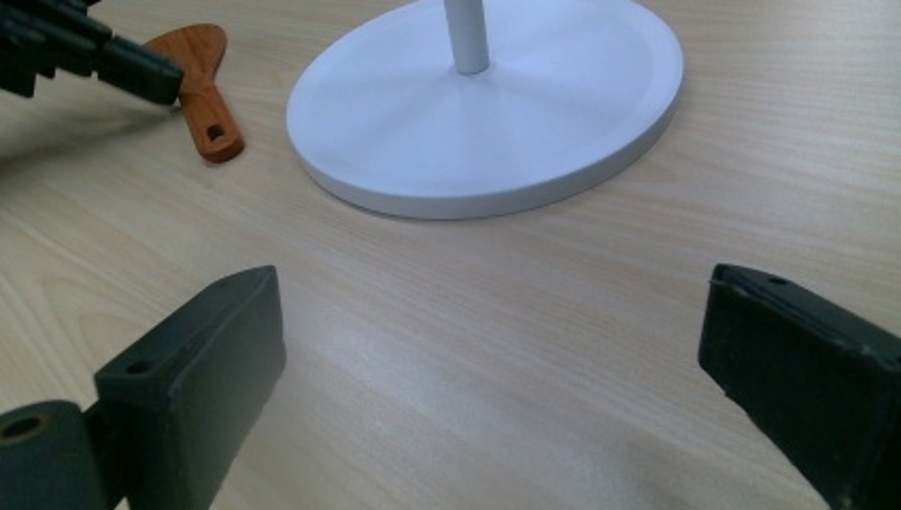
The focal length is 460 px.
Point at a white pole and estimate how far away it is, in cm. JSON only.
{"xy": [470, 64], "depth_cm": 23.9}
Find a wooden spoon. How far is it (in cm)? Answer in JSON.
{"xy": [192, 45], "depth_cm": 35.3}
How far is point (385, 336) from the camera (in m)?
0.161
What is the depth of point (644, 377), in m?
0.137
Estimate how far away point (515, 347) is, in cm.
15.0
